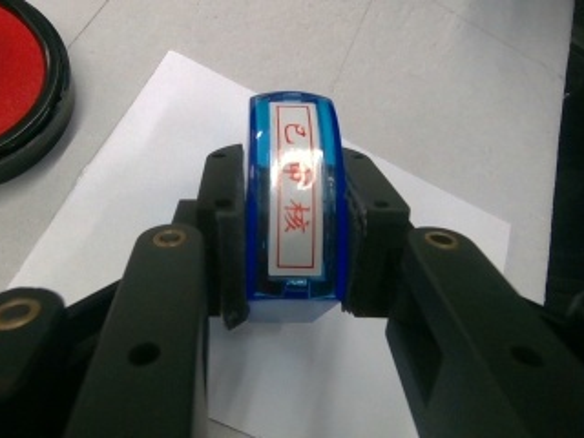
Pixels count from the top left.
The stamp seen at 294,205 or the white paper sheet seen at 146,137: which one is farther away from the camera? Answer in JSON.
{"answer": "white paper sheet"}
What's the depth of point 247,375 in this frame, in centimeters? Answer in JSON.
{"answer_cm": 11.6}
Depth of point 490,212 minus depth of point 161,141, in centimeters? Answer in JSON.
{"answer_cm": 3.6}
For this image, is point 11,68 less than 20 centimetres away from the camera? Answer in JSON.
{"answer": true}
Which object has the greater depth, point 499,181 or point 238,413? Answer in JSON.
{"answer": "point 499,181"}
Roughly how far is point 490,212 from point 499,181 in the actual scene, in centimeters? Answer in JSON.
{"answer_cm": 1.7}
